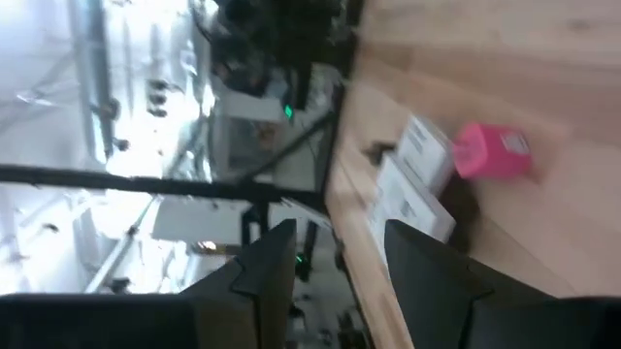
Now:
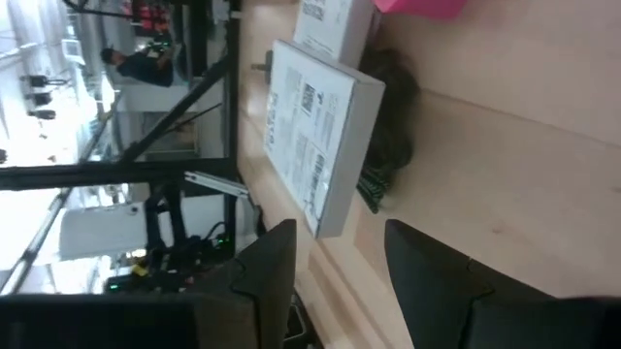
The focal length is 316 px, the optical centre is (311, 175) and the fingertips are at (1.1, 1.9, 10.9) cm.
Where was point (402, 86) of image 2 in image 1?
[467, 218]
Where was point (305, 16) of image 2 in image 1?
[408, 141]
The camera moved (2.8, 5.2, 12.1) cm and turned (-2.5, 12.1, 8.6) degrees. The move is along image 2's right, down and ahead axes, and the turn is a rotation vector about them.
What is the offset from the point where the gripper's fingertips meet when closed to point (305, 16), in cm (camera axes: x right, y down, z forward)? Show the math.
Same point in image 1: (408, 141)
Lens distortion: small
With the camera's turn undone = (408, 141) rotated by (2.5, -12.1, -8.6) degrees = (332, 120)
Parallax in y = 120 − 16 = 104 px
Pixels from centre = 120 − 175 = -55 px
Depth = (focal length × move down − pixels from centre × move ahead) ÷ parallax = (316 × 5.2 − (-55) × 12.1) ÷ 104 = (1643.2 − (-665.5)) ÷ 104 = 2308.7 ÷ 104 = 22.2 cm
Right of the camera ≈ -0.5 cm
Down from the camera ≈ -11.3 cm
From the fingertips = (right, down, depth) − fingertips = (-0.5, -11.3, 22.2) − (1.1, 1.9, 10.9) = (-1.6, -13.2, 11.3) cm
Between the fingers? no
